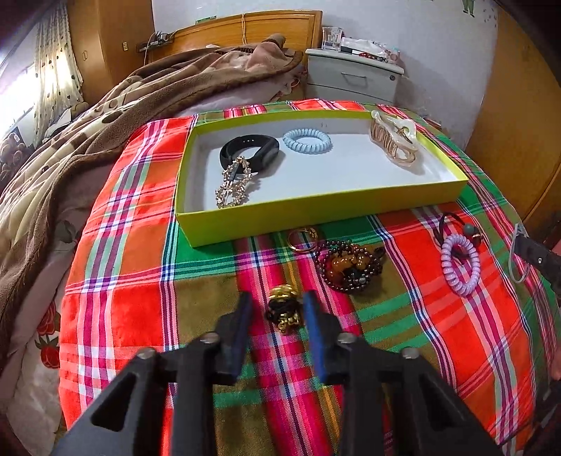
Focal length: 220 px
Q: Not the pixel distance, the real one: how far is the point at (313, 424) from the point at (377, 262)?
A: 9.8 cm
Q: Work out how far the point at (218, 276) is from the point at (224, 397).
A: 7.6 cm
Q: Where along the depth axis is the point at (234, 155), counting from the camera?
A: 21.5 cm
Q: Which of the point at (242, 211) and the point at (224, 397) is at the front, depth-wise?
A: the point at (224, 397)
